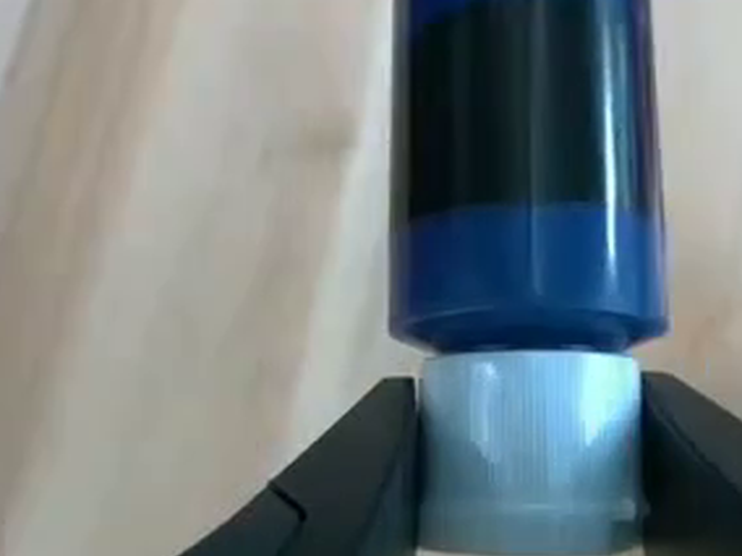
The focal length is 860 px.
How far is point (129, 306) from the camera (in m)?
0.170
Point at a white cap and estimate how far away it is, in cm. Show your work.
Position in the image: (526, 411)
Opposite edges: (424, 452), (638, 452)
Size in pixels = 638 − 424 = 214 px
True size ≈ 2.3 cm
Distance from the camera = focal length × true size / size in pixels = 860 × 2.3 / 214 = 9.2 cm
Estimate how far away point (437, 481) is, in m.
0.091
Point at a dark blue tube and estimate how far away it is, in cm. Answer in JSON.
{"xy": [526, 184], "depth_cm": 9.1}
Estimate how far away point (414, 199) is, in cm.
9.7
